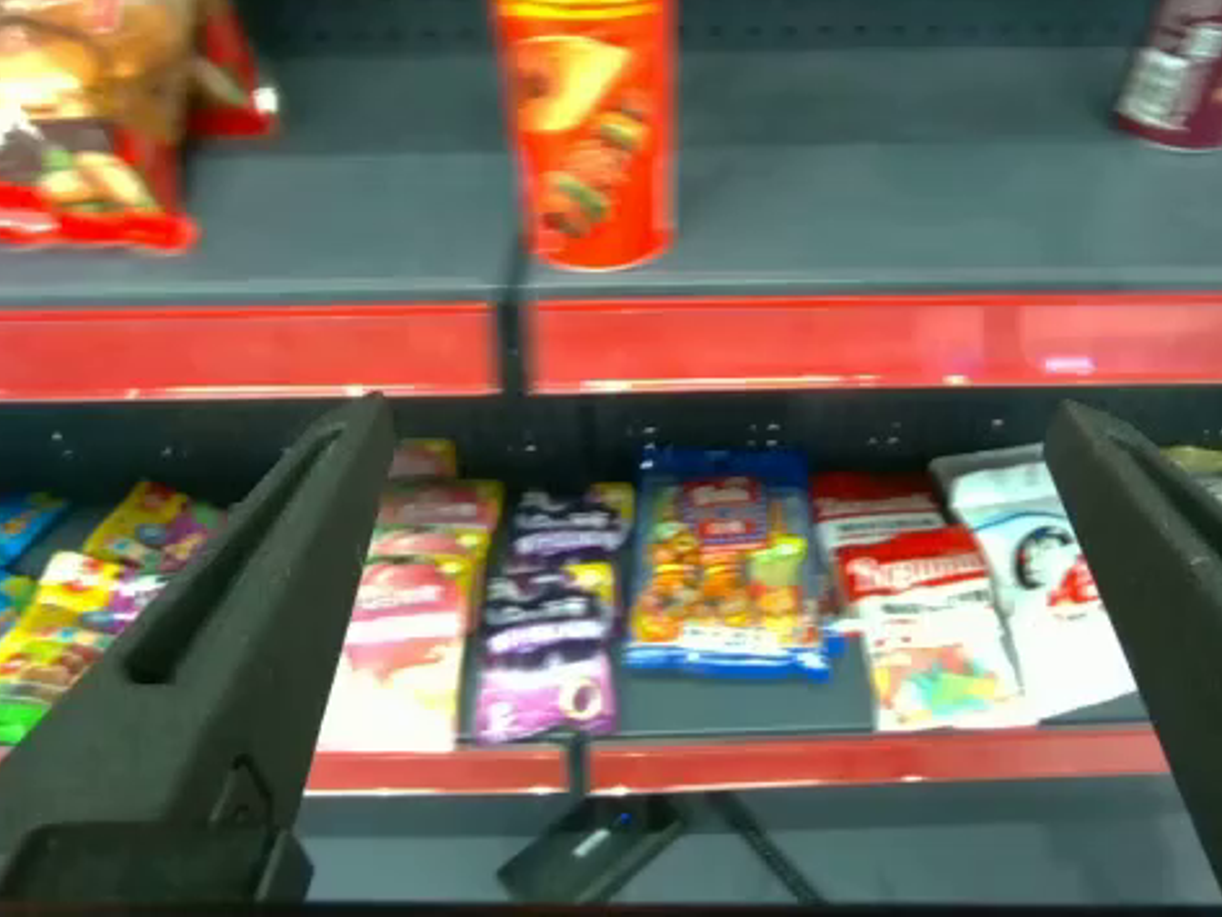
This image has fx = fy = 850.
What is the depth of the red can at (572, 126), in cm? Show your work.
Real size ≈ 6.6 cm
Endpoints: (511, 126), (674, 126)
Size in the image = 674 - 511 = 163 px
Depth = focal length × real size / size in the image = 850 × 6.6 / 163 = 34.4 cm
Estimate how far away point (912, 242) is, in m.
0.391
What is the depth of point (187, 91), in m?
0.480
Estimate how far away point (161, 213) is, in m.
0.392
